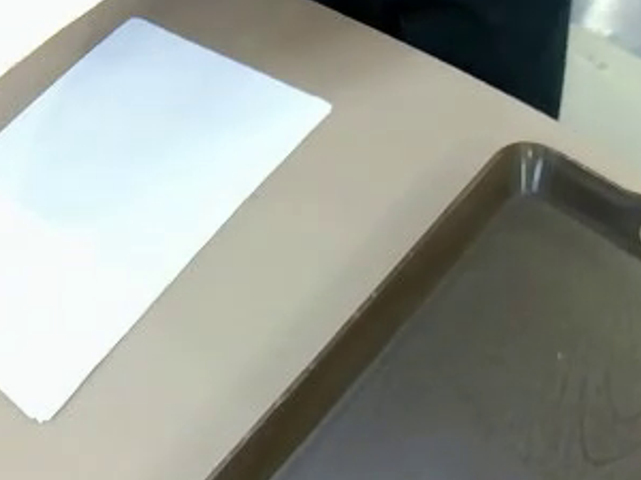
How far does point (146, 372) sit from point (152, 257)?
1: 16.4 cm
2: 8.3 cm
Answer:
2
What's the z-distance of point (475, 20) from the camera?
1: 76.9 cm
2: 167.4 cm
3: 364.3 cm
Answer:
1
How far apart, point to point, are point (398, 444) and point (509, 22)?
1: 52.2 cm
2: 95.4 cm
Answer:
1
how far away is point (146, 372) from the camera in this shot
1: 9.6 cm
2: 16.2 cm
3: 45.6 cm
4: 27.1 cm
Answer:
3
